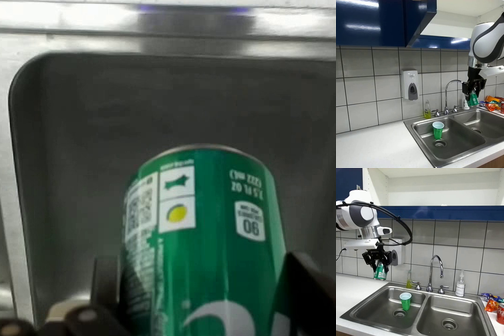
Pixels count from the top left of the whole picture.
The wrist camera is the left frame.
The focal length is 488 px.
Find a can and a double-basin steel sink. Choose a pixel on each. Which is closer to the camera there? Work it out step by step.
Can: at (216, 254), depth ~ 14.0 cm
Double-basin steel sink: at (1, 160), depth ~ 48.2 cm
Comparison: 14.0 < 48.2
Closer to the camera: can
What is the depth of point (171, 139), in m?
0.58
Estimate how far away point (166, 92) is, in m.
0.55
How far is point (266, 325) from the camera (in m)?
0.14
